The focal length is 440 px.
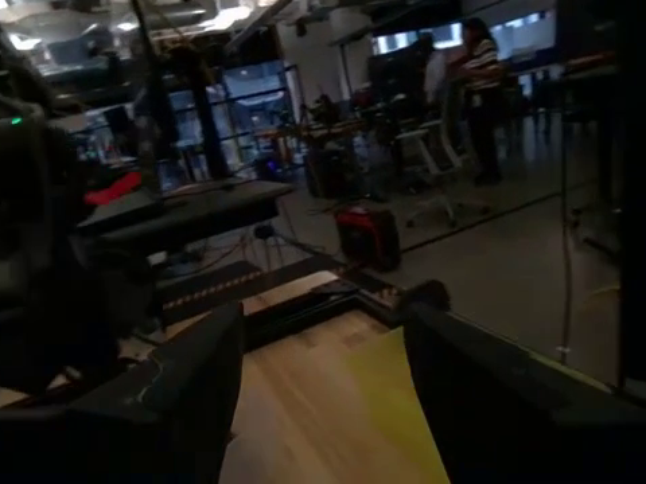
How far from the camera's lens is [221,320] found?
91 millimetres

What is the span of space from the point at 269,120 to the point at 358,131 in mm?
1035

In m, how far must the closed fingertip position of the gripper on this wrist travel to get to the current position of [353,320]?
0.535

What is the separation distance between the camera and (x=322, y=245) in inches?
134.24

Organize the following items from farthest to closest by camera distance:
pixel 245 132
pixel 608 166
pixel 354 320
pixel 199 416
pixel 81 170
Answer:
1. pixel 245 132
2. pixel 608 166
3. pixel 354 320
4. pixel 81 170
5. pixel 199 416

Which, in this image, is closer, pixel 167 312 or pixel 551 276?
pixel 167 312

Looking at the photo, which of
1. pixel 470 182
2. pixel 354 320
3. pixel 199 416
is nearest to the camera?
pixel 199 416

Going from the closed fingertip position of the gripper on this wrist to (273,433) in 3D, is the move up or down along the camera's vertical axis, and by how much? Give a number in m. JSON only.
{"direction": "down", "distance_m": 0.175}

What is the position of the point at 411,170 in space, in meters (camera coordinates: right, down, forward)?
(0.744, -0.617, 3.827)

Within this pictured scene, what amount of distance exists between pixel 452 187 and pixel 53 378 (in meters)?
4.196

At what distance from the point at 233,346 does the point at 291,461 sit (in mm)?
357

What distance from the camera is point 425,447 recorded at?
377 mm

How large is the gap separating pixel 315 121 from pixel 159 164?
4212mm

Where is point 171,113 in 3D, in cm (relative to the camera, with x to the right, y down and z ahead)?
(-31.8, -26.9, 88.9)

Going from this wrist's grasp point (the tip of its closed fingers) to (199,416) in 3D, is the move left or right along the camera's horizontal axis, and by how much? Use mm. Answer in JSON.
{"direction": "left", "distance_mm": 21}

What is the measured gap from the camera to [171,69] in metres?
1.093

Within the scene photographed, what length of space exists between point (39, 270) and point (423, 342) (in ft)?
0.920

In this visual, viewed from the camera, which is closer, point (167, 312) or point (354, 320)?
point (354, 320)

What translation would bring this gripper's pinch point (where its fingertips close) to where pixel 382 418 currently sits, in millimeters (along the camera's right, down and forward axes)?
(55, 150, 312)

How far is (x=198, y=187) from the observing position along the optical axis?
3.752 ft

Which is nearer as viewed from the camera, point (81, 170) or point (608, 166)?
point (81, 170)

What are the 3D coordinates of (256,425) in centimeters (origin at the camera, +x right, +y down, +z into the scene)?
(-7.1, 19.4, 45.5)

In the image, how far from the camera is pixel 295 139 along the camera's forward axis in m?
4.939

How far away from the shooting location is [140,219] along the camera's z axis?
90.5 cm

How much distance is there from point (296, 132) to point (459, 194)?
1923mm

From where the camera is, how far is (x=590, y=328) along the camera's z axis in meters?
1.948

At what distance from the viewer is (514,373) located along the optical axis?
7.1 centimetres
